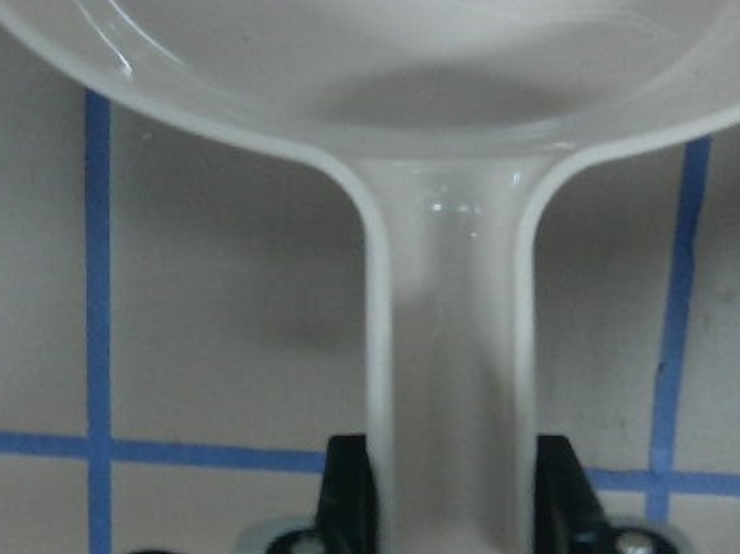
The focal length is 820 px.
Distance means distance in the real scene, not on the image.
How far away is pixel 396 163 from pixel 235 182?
179mm

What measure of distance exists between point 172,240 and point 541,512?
222 millimetres

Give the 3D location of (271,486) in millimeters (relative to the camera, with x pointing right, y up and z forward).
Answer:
(-40, -84, 327)

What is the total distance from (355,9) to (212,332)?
164 millimetres

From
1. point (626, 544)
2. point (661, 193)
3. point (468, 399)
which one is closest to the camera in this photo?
point (626, 544)

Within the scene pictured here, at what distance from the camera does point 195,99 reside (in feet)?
0.575

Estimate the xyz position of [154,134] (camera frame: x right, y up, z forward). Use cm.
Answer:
(-8.3, 5.5, 32.0)

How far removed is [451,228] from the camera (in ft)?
0.489

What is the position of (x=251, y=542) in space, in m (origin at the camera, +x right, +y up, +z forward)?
(-0.016, -0.037, 0.112)

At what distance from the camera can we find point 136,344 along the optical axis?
1.067ft

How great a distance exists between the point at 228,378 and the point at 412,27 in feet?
0.576

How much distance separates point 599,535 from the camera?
0.358 feet

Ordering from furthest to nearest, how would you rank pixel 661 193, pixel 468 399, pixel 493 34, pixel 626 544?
1. pixel 661 193
2. pixel 493 34
3. pixel 468 399
4. pixel 626 544

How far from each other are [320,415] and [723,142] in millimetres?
191

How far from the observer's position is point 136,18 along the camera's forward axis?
7.70 inches

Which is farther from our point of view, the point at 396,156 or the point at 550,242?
the point at 550,242

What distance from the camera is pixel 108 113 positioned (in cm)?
32.1

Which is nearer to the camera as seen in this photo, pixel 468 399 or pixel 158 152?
pixel 468 399

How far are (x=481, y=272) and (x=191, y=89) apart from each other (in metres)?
0.086

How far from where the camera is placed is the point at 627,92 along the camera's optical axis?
0.193 metres

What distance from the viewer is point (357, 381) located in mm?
324

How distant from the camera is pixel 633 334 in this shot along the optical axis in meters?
0.321

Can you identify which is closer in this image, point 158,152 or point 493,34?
point 493,34
